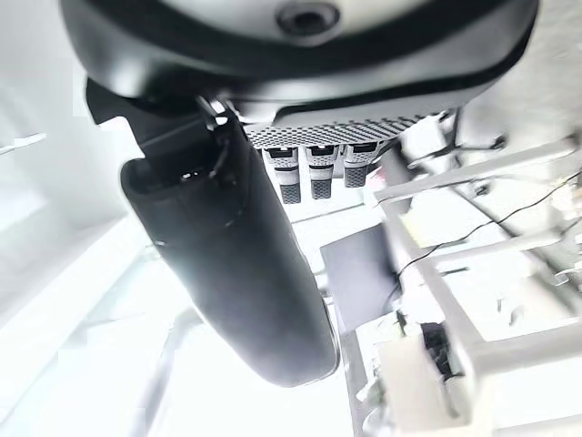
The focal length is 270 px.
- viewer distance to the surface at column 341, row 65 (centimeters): 4.9
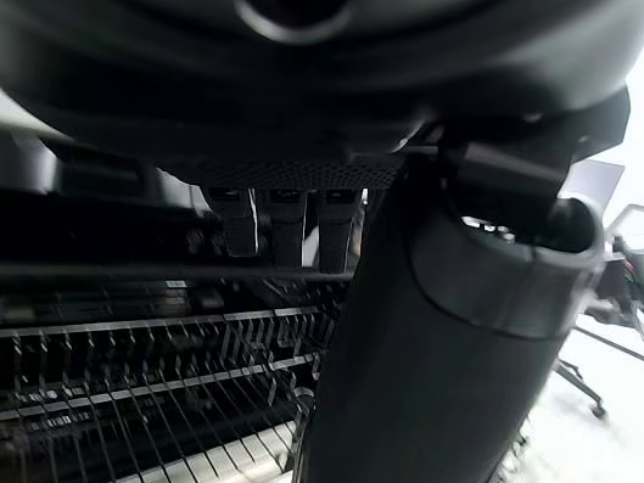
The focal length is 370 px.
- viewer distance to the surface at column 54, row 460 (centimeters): 37.1
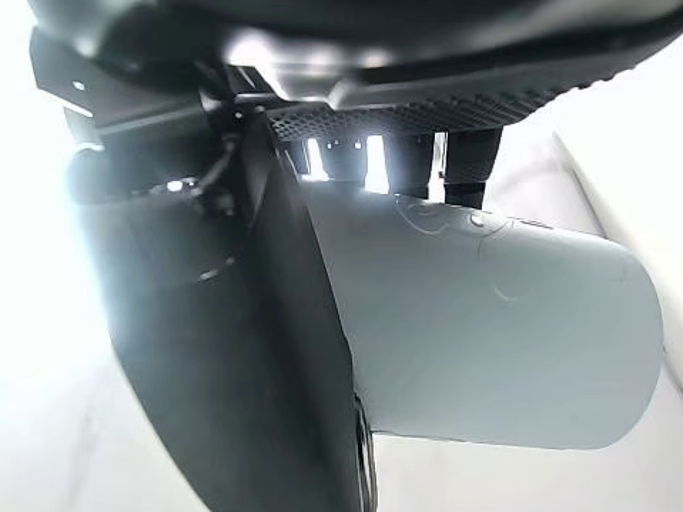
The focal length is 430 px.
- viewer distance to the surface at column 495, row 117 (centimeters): 7.6
